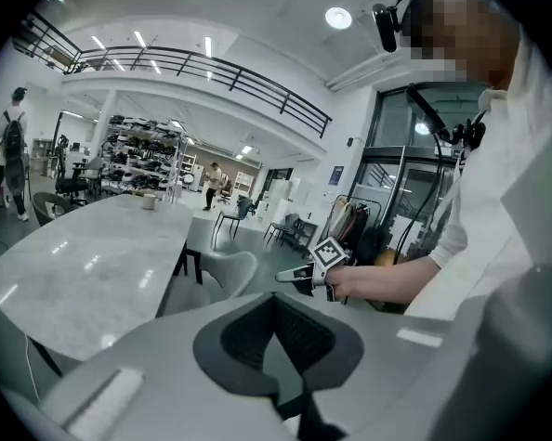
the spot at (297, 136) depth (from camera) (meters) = 2.9
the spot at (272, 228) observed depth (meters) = 4.0
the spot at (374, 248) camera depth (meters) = 1.7
